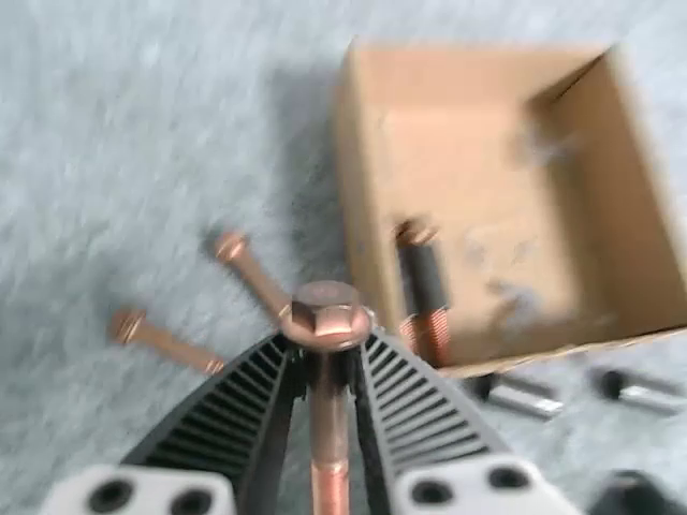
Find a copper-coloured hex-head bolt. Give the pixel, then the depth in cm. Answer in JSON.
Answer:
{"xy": [324, 323], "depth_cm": 10.8}

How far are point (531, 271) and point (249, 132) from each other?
184 mm

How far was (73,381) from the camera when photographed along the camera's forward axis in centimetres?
21.9

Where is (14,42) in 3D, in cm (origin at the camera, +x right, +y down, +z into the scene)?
(-18.9, -12.2, 27.5)

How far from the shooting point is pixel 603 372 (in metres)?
0.270

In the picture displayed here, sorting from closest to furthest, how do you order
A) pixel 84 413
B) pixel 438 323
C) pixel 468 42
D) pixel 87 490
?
pixel 87 490 → pixel 84 413 → pixel 438 323 → pixel 468 42

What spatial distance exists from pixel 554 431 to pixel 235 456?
0.718ft

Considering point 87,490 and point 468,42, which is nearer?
point 87,490

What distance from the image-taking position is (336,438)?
121 millimetres

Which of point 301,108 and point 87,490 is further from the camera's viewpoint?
point 301,108

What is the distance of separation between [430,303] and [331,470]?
0.134m

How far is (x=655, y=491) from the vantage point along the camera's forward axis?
0.472ft

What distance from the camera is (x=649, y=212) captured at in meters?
0.259

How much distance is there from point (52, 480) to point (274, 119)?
0.212m

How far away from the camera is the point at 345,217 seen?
0.897ft

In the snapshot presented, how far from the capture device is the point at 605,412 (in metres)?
0.262

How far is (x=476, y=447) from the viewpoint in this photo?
0.078 meters

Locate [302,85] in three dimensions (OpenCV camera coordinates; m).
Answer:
(-0.026, -0.106, 0.302)
